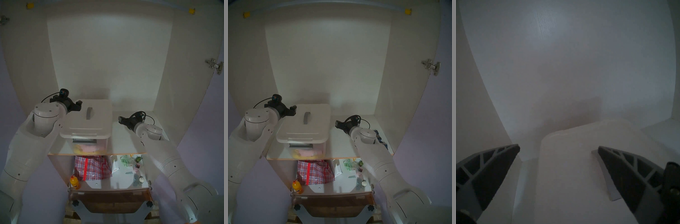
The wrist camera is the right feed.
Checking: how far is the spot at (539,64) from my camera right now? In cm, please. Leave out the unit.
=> 48.1
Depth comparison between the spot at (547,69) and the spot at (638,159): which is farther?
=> spot at (547,69)
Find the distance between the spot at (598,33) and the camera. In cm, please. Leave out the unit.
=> 47.3
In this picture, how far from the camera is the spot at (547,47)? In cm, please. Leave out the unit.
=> 46.1
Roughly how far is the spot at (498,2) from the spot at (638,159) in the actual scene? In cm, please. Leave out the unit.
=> 61.2
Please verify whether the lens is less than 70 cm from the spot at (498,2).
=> Yep.
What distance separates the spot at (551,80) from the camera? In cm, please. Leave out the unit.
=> 51.5
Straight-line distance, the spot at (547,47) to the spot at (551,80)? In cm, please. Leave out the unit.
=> 13.2
